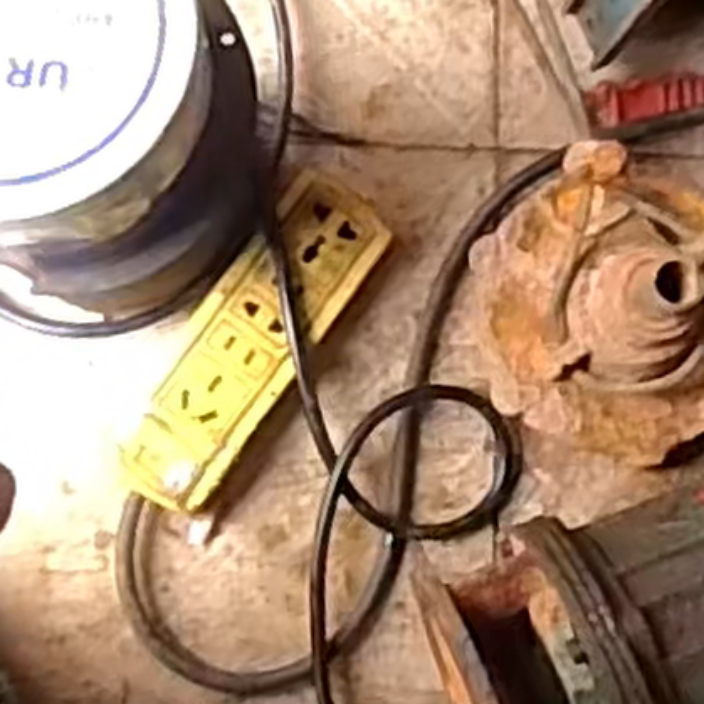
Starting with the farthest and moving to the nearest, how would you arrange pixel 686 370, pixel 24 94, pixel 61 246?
pixel 686 370 → pixel 61 246 → pixel 24 94

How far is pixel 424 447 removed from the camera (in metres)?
0.684

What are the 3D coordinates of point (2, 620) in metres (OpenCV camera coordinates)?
(-0.179, 0.138, 0.663)

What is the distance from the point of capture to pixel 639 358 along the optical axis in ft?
2.070

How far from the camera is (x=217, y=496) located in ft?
2.212

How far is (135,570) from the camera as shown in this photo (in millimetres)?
664

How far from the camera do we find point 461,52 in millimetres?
702

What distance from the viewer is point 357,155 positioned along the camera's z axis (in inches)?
27.37

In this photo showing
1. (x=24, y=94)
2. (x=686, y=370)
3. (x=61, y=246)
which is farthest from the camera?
(x=686, y=370)

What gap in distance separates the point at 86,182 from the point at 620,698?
30.2 cm

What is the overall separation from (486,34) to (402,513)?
26.9cm

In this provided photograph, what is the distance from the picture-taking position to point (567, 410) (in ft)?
2.163

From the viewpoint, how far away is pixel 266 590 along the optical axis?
0.674 metres

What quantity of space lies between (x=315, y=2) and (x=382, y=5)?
3.8 centimetres

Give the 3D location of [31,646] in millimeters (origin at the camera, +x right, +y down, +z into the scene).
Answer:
(-165, 150, 663)

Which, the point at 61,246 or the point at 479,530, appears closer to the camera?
the point at 61,246

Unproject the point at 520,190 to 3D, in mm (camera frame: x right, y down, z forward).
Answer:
(91, -87, 683)

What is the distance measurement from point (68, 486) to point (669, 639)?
31.9 centimetres

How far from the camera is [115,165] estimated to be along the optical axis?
0.408 meters

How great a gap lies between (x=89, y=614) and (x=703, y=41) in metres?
0.457

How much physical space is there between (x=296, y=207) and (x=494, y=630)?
23.4 cm

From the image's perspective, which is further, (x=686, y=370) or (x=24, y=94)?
(x=686, y=370)
